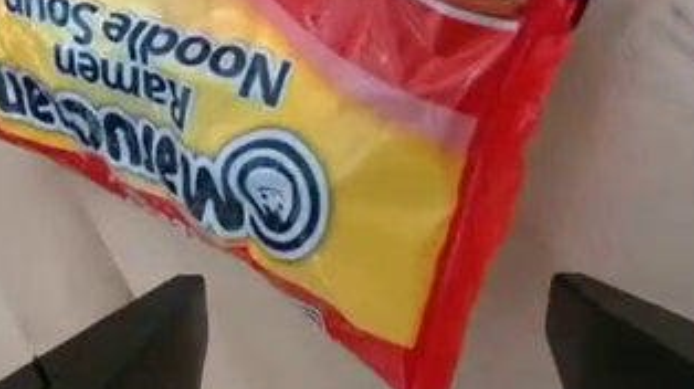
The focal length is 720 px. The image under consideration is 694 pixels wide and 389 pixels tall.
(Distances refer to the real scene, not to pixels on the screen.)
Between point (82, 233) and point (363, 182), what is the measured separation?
118 mm

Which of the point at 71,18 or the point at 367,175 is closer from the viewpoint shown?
the point at 367,175

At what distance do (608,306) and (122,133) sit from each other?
0.097 metres

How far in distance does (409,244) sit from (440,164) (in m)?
0.014

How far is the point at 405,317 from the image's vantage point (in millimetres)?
118

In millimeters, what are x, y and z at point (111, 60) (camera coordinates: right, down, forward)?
(-47, -27, 139)

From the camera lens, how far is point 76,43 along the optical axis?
0.143m

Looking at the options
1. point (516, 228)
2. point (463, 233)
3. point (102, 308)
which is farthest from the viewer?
point (102, 308)

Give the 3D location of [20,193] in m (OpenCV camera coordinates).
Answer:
(-0.103, 0.000, 0.219)

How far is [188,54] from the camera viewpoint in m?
0.130

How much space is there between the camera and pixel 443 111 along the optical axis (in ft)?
0.368

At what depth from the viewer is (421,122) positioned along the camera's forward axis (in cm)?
11.3

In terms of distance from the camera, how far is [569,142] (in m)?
0.133

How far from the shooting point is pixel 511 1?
0.360 feet

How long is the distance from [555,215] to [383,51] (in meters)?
0.047

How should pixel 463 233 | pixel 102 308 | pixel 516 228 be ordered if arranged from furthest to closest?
pixel 102 308, pixel 516 228, pixel 463 233

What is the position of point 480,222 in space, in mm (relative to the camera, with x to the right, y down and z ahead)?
(21, 4, 112)

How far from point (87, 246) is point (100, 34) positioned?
0.083m

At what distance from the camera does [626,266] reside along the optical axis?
12.9 centimetres

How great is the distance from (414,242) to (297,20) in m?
0.042

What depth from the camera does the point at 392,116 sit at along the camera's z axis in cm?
11.5

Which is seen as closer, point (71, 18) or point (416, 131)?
point (416, 131)

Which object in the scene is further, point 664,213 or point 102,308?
point 102,308
